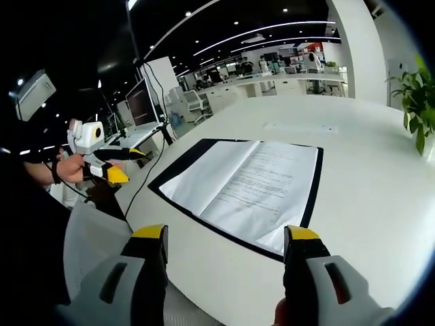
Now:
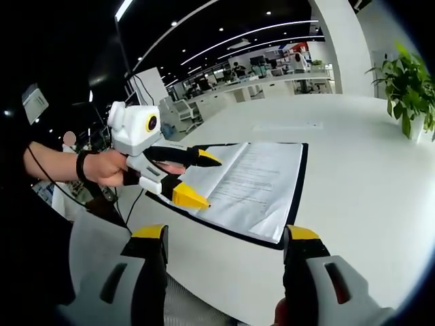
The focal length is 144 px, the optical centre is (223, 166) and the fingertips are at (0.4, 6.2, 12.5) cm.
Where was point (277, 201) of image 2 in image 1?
[289, 211]
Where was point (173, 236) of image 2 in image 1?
[174, 236]
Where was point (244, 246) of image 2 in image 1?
[249, 256]
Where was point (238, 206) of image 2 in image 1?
[247, 211]
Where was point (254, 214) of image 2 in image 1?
[264, 223]
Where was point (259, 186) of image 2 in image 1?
[270, 191]
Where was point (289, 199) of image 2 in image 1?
[301, 209]
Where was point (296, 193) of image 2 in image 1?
[309, 202]
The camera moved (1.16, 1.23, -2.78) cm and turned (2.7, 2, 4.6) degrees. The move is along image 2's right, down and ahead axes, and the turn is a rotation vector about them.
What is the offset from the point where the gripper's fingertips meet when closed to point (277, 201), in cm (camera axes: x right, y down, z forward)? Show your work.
In image 1: (289, 211)
Lens distortion: too large to triangulate
Estimated depth ~ 25.3 cm
Right of the camera ~ 10.3 cm
Down from the camera ~ 6.8 cm
Offset = (right, down, depth) - fingertips = (10.3, 6.8, 25.3) - (0.4, 6.2, 12.5) = (9.9, 0.6, 12.8) cm
Would closing now pinch that exact spot? no
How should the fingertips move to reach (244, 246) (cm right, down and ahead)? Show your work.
In image 1: (249, 256)
Lens distortion: too large to triangulate
Estimated depth ~ 21.7 cm
Right of the camera ~ 3.6 cm
Down from the camera ~ 13.7 cm
Offset = (right, down, depth) - fingertips = (3.6, 13.7, 21.7) - (0.4, 6.2, 12.5) = (3.2, 7.5, 9.2) cm
Would closing now pinch that exact spot? no
